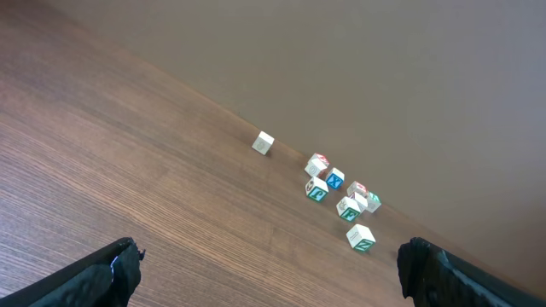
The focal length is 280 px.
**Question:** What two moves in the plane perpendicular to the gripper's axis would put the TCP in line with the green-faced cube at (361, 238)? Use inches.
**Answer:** It's 5.6 in right and 9.8 in down.

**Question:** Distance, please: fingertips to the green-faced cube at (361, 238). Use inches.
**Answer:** I estimate 15.6 in.

